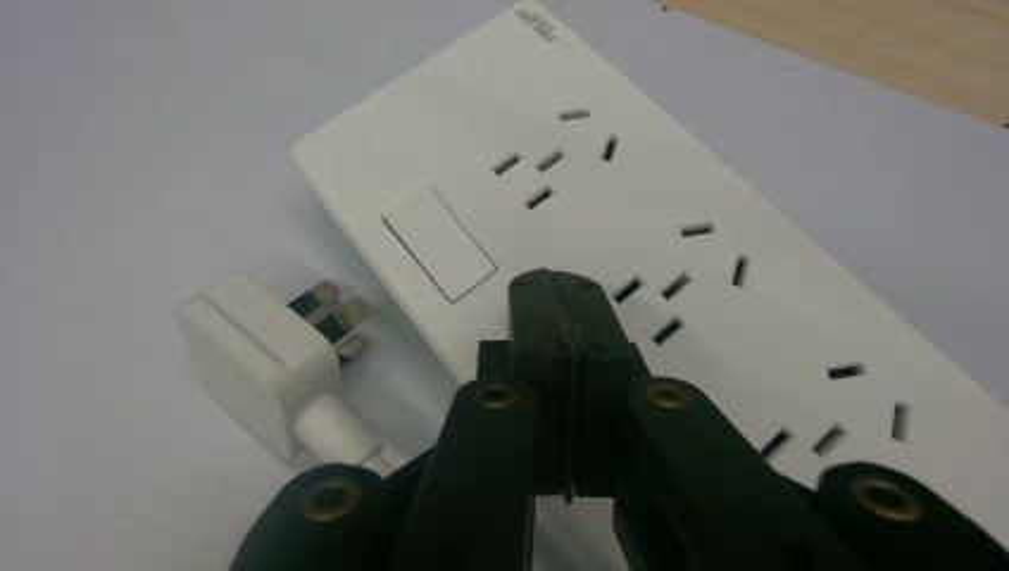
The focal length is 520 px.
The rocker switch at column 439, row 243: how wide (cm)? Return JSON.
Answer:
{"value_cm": 1.4}
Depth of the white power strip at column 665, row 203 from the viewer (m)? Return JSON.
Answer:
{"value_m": 0.125}
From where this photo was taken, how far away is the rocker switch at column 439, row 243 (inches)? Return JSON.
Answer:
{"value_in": 4.9}
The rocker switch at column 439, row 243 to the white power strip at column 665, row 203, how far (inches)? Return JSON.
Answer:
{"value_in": 2.2}
